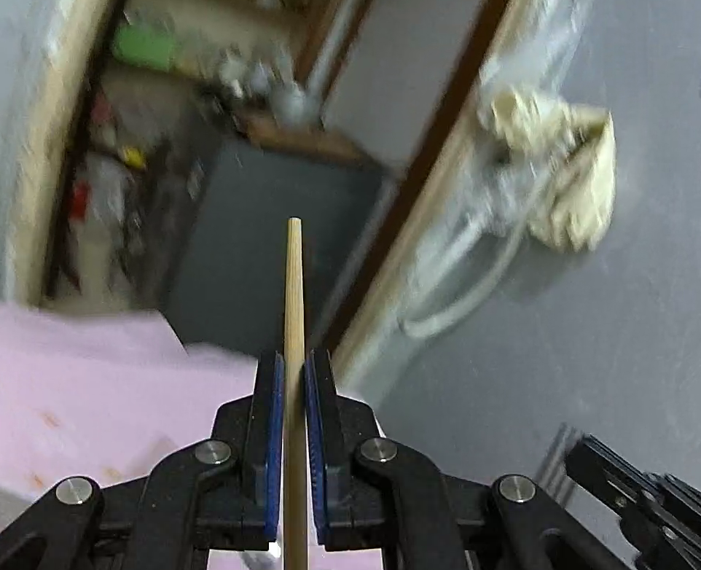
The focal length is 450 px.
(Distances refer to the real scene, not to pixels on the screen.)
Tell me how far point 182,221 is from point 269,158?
0.306 metres

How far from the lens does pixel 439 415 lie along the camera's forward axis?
933 millimetres

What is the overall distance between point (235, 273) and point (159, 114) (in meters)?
1.016

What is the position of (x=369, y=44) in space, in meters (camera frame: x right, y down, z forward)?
(0.093, -0.882, 1.494)

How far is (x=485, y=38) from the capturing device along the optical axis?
2.510 ft

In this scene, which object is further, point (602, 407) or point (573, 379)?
point (573, 379)

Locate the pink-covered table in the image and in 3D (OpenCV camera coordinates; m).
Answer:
(66, 398), at (-0.258, 0.112, 0.347)

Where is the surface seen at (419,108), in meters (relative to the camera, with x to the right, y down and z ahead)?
(0.206, -0.495, 1.198)

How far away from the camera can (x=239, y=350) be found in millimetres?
1334

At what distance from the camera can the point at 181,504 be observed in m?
0.061

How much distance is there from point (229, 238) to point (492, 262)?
642 mm

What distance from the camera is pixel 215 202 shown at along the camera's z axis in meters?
1.025

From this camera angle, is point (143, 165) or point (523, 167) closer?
point (523, 167)

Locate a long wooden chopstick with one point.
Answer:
[294,296]

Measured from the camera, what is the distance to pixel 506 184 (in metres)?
0.708

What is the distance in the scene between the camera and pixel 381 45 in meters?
1.422

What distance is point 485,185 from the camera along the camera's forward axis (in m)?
0.718

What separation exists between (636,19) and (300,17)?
150.6 cm

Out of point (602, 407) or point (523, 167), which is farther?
point (523, 167)
